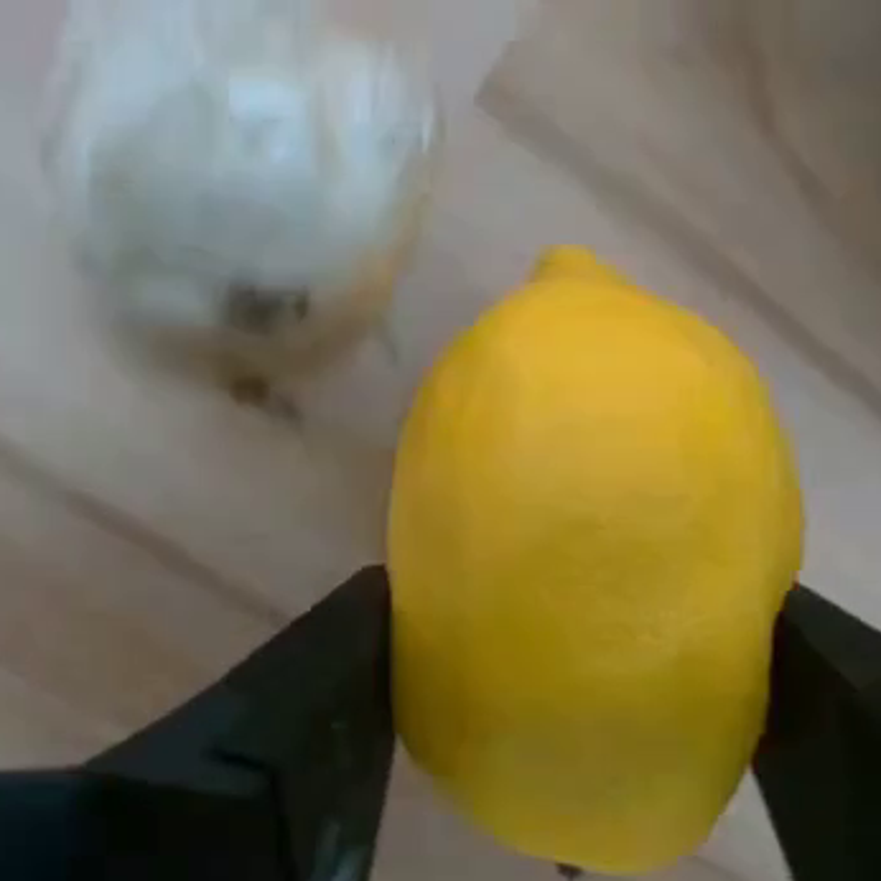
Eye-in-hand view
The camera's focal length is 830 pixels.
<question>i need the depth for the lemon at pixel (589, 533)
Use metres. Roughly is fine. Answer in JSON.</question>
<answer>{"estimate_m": 0.08}</answer>
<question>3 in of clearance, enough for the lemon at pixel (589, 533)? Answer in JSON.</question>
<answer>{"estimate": true}</answer>
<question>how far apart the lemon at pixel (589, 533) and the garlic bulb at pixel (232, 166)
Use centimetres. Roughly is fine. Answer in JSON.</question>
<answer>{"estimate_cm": 5}</answer>
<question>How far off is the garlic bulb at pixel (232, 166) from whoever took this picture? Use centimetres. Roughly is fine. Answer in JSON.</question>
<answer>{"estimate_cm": 8}</answer>
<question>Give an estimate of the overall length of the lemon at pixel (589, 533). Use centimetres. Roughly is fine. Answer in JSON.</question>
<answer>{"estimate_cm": 6}</answer>
